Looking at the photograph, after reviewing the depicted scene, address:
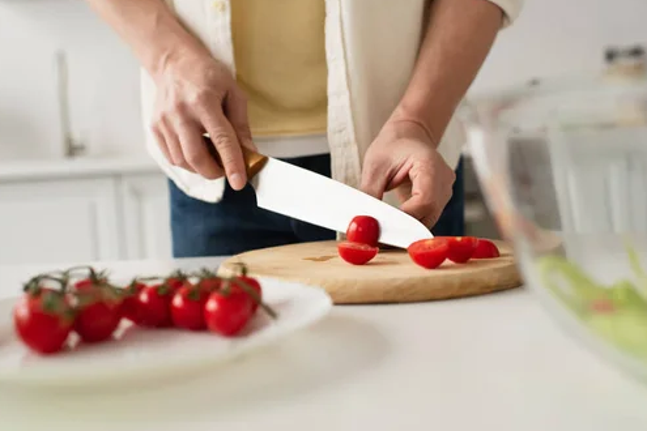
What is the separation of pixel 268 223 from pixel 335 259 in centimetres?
27

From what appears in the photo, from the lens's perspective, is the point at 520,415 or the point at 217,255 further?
the point at 217,255

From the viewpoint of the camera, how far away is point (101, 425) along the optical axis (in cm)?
35

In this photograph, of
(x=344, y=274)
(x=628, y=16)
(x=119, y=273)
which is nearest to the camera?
(x=344, y=274)

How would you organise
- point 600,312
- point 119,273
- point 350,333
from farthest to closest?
point 119,273
point 350,333
point 600,312

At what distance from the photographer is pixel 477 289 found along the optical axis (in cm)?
65

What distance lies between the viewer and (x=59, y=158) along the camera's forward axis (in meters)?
2.55

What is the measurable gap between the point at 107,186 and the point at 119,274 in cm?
131

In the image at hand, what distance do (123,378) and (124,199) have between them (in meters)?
1.77

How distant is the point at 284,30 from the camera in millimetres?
1058

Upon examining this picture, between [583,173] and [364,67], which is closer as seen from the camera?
[583,173]

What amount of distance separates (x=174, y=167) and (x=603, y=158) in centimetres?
82

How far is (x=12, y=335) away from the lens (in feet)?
1.51

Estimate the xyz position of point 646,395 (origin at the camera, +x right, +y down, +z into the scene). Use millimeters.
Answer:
(163, 91, 359)

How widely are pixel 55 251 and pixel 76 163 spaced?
0.92 ft

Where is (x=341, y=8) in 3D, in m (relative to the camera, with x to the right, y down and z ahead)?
(0.03, -0.29, 1.00)

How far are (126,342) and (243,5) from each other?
0.73 metres

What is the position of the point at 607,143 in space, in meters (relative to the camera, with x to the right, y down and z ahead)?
(0.14, -0.03, 0.34)

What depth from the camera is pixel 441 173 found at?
85 centimetres

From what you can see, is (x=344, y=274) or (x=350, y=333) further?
(x=344, y=274)

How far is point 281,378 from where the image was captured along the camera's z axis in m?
0.41

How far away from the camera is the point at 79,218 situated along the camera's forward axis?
2.06m

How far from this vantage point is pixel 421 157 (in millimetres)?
848
